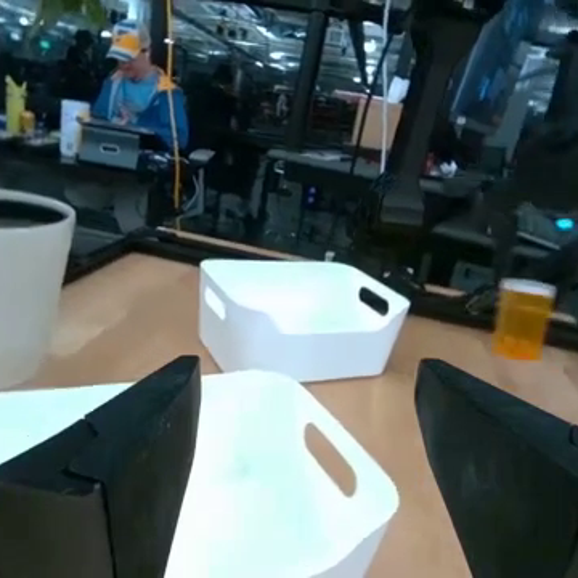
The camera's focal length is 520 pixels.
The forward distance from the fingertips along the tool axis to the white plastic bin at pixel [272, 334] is thirty-two centimetres.
